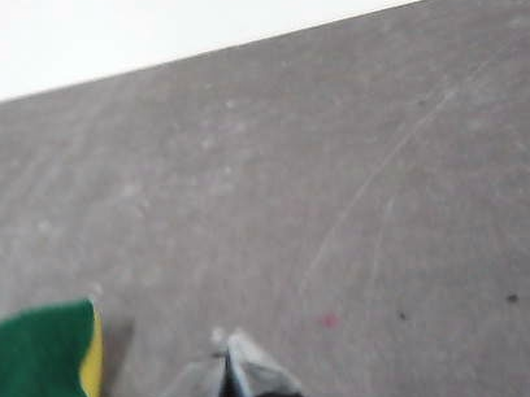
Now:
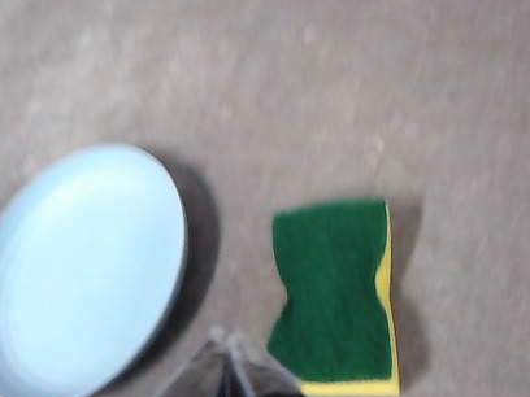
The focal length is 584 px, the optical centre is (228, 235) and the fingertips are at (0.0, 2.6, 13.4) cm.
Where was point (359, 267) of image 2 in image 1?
[62, 359]
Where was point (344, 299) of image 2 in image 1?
[44, 388]
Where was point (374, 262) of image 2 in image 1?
[79, 355]
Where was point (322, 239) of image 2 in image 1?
[25, 338]
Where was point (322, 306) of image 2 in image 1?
out of view
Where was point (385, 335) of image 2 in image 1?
out of view
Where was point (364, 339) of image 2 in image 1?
out of view
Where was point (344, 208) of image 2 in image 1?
[51, 312]
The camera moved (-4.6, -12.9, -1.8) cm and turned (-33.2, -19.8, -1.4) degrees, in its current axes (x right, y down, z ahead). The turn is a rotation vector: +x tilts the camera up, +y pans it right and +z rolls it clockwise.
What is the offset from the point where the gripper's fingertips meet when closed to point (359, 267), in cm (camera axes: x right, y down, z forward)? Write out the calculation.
Match in image 1: (62, 359)
Lens distortion: small
Corrected for the turn = (62, 359) rotated by (33.2, 19.8, 1.4) degrees = (272, 5)
Disparity in y = 5 - 267 = -262 px
Pixels from centre = 5 - 235 = -230 px
Depth = (focal length * move down - pixels from centre * move ahead) / disparity = (584 * (-12.9) - (-230) * (-1.8)) / (-262) = (-7533.6 - 414) / (-262) = -7947.6 / (-262) = 30.3 cm
Right of the camera = (x - centre x) * depth / focal length = (359 - 228) * 30.3 / 584 = 6.8 cm
Down from the camera = (y - centre y) * depth / focal length = (267 - 235) * 30.3 / 584 = 1.7 cm
From the fingertips = (right, down, depth) - fingertips = (6.8, 1.7, 30.3) - (0.0, 2.6, 13.4) = (6.8, -0.9, 16.9) cm
Between the fingers? no
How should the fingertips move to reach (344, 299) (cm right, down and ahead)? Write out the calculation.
Match in image 1: (44, 388)
Lens distortion: small
Corrected for the turn = (44, 388) rotated by (33.2, 19.8, 1.4) degrees = (256, 35)
Disparity in y = 35 - 299 = -264 px
Pixels from centre = 35 - 235 = -200 px
Depth = (focal length * move down - pixels from centre * move ahead) / disparity = (584 * (-12.9) - (-200) * (-1.8)) / (-264) = (-7533.6 - 360) / (-264) = -7893.6 / (-264) = 29.9 cm
Right of the camera = (x - centre x) * depth / focal length = (344 - 228) * 29.9 / 584 = 5.9 cm
Down from the camera = (y - centre y) * depth / focal length = (299 - 235) * 29.9 / 584 = 3.3 cm
From the fingertips = (right, down, depth) - fingertips = (5.9, 3.3, 29.9) - (0.0, 2.6, 13.4) = (5.9, 0.7, 16.5) cm
Between the fingers? no
